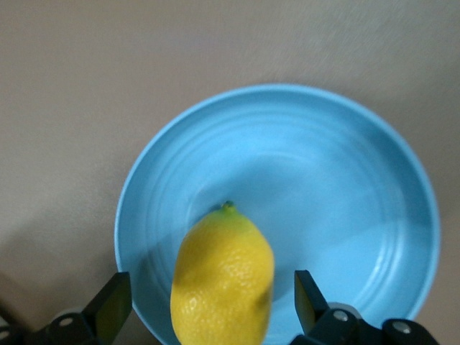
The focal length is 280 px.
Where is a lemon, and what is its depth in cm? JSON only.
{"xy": [222, 276], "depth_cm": 14.6}
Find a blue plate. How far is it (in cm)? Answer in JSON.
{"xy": [344, 187], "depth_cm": 18.0}
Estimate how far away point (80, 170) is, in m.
0.201
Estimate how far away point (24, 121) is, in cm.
19.7
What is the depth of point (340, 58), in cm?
17.4
